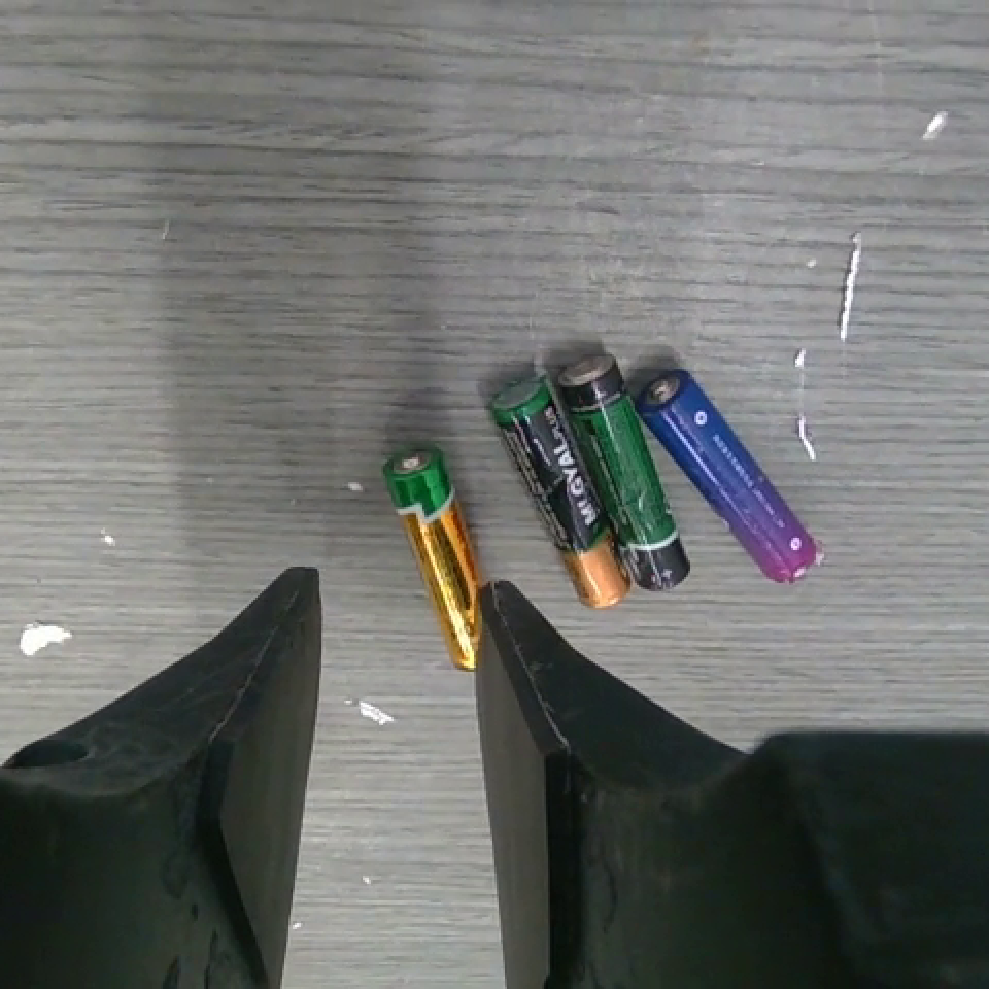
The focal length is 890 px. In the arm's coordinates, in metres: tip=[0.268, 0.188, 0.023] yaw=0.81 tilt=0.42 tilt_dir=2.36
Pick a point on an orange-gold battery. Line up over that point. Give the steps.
Orange-gold battery: at (439, 569)
Where the gripper would land: (395, 558)
Offset right in the image ≈ 0.007 m
Offset up in the image ≈ 0.001 m
Image right, in the arm's axes = (cos(yaw), sin(yaw)) = (cos(0.81), sin(0.81)) = (0.689, 0.724)
Image up, in the arm's axes = (-sin(yaw), cos(yaw)) = (-0.724, 0.689)
Move = offset right × image right + offset up × image up = 0.007 × (0.689, 0.724) + 0.001 × (-0.724, 0.689) = (0.004, 0.006) m
Target = tip + move = (0.268, 0.188) + (0.004, 0.006) = (0.272, 0.194) m
Length of the move = √(0.004² + 0.006²) = 0.007 m
Already lined up (within 0.02 m)? 0.007 < 0.02, so yes
